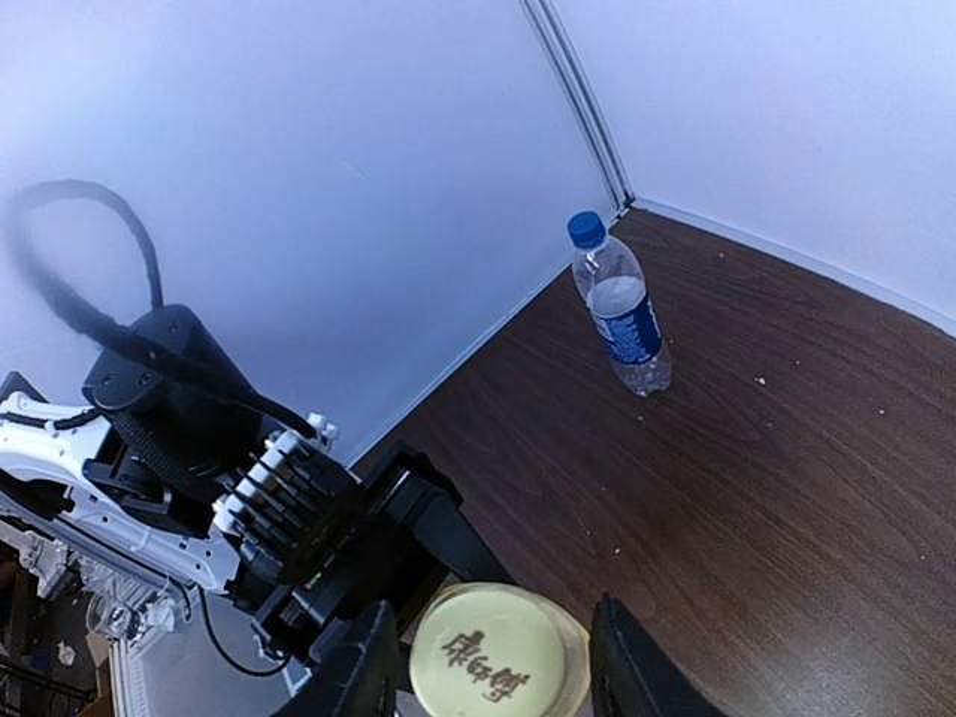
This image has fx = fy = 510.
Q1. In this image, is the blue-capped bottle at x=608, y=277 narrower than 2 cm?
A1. no

